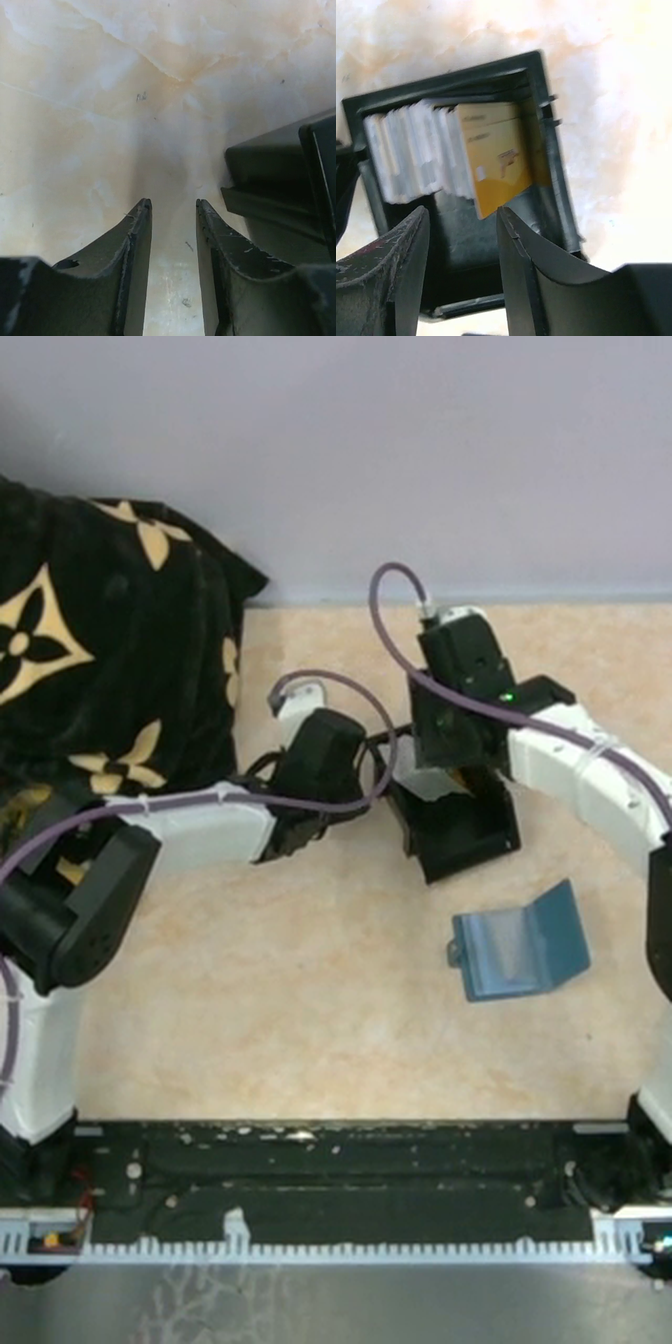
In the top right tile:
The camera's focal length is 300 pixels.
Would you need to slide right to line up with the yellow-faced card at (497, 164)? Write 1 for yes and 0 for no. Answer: 1
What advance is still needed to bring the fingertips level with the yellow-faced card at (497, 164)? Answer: approx. 5.1cm
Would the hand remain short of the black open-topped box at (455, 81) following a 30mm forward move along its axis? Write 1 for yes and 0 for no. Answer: 1
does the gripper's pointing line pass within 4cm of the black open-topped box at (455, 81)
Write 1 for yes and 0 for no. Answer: 1
